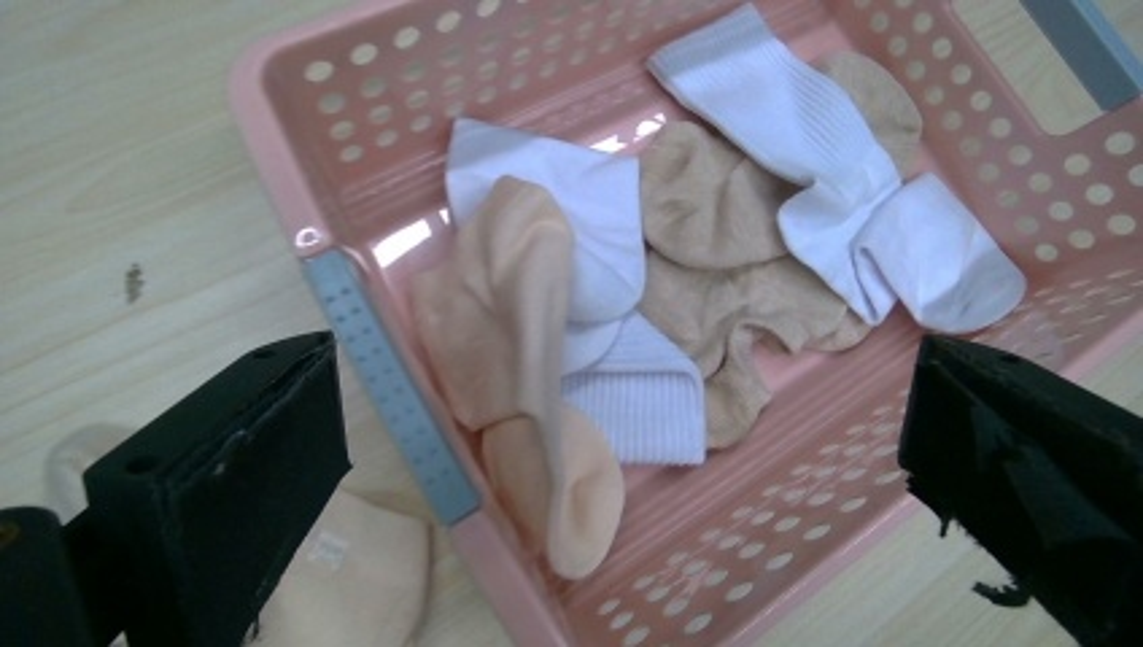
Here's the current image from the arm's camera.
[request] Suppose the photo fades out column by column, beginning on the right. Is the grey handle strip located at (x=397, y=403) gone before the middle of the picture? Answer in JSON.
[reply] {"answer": "no"}
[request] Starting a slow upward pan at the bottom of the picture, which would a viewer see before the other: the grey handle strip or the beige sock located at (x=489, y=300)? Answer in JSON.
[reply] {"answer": "the grey handle strip"}
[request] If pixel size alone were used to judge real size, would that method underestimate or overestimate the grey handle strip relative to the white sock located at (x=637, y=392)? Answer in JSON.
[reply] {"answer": "overestimate"}
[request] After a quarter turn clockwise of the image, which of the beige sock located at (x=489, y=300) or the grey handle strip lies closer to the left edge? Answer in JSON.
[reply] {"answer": "the grey handle strip"}
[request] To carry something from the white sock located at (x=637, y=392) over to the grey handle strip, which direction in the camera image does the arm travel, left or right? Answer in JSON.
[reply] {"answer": "left"}
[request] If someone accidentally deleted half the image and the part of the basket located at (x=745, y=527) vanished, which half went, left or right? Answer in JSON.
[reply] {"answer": "right"}
